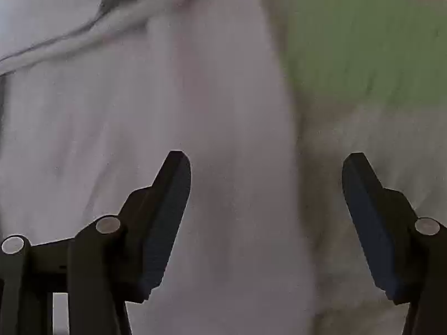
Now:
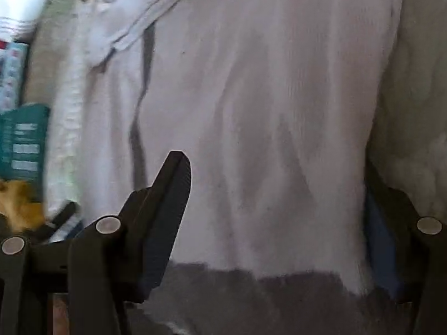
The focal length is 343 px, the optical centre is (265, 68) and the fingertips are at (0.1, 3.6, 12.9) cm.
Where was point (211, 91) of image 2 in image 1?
[74, 187]
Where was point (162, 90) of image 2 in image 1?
[19, 159]
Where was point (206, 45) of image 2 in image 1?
[69, 127]
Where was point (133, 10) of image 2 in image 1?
out of view
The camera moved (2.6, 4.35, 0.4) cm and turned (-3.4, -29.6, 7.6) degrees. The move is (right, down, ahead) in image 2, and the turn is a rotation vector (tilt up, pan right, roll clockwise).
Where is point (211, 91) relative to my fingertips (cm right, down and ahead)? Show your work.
Same point in image 1: (74, 187)
Lens distortion: too large to triangulate
Depth by eye ~ 18.4 cm
Right of the camera = (x - centre x) * depth / focal length = (211 - 265) * 18.4 / 343 = -2.9 cm
Down from the camera = (y - centre y) * depth / focal length = (91 - 68) * 18.4 / 343 = 1.2 cm
Offset = (right, down, depth) - fingertips = (-2.9, 1.2, 18.4) - (0.1, 3.6, 12.9) = (-3.0, -2.4, 5.5) cm
If I closed now, would that point be between the fingertips? no
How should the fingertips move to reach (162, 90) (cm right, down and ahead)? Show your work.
Same point in image 1: (19, 159)
Lens distortion: too large to triangulate
Depth by eye ~ 23.2 cm
Right of the camera ~ -7.2 cm
Down from the camera ~ 1.5 cm
Offset = (right, down, depth) - fingertips = (-7.2, 1.5, 23.2) - (0.1, 3.6, 12.9) = (-7.3, -2.1, 10.3) cm
If I closed now, would that point be between the fingertips? no
